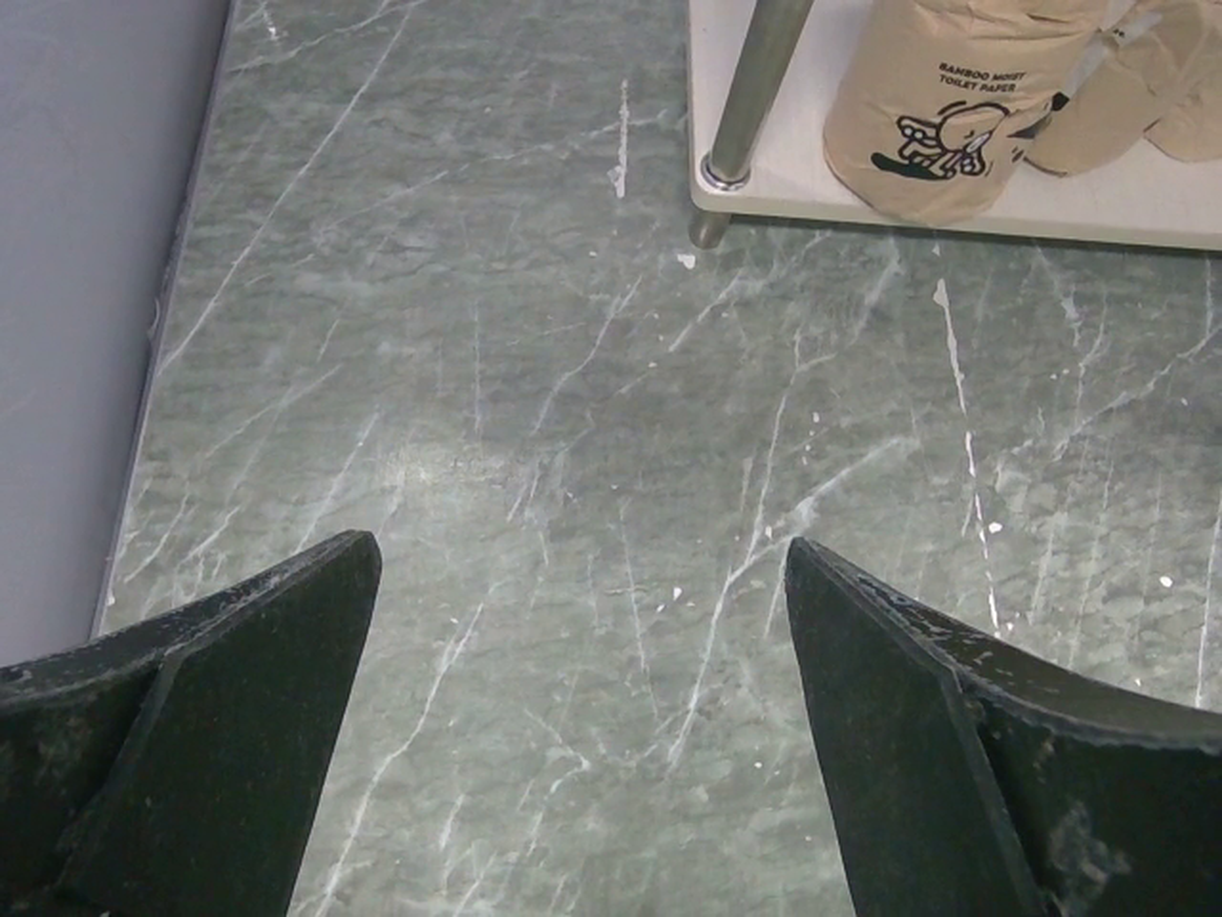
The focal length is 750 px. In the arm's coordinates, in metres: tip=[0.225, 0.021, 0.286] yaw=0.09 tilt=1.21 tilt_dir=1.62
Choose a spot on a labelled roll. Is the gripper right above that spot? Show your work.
Labelled roll: pixel (951, 81)
Going straight down, the gripper lands at: (559, 665)
Offset right in the picture ≈ 0.173 m
Offset up in the picture ≈ 0.262 m
Picture right, in the arm's axes = (cos(yaw), sin(yaw)) = (cos(0.09), sin(0.09)) = (0.996, 0.090)
Picture up, in the arm's axes = (-sin(yaw), cos(yaw)) = (-0.090, 0.996)
Move = offset right · picture right + offset up · picture up = 0.173 · (0.996, 0.090) + 0.262 · (-0.090, 0.996) = (0.149, 0.277) m
Goal = tip + move = (0.225, 0.021) + (0.149, 0.277) = (0.374, 0.298) m
Length of the move = √(0.149² + 0.277²) = 0.315 m
Lined up (within 0.02 m)? 0.315 ≥ 0.02, so no
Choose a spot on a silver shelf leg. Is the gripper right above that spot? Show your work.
Silver shelf leg: pixel (739, 125)
Going straight down, the gripper lands at: (559, 665)
Offset right in the picture ≈ 0.084 m
Offset up in the picture ≈ 0.277 m
Picture right, in the arm's axes = (cos(yaw), sin(yaw)) = (cos(0.09), sin(0.09)) = (0.996, 0.090)
Picture up, in the arm's axes = (-sin(yaw), cos(yaw)) = (-0.090, 0.996)
Move = offset right · picture right + offset up · picture up = 0.084 · (0.996, 0.090) + 0.277 · (-0.090, 0.996) = (0.059, 0.283) m
Goal = tip + move = (0.225, 0.021) + (0.059, 0.283) = (0.284, 0.304) m
Length of the move = √(0.059² + 0.283²) = 0.289 m
Lined up (within 0.02 m)? 0.289 ≥ 0.02, so no
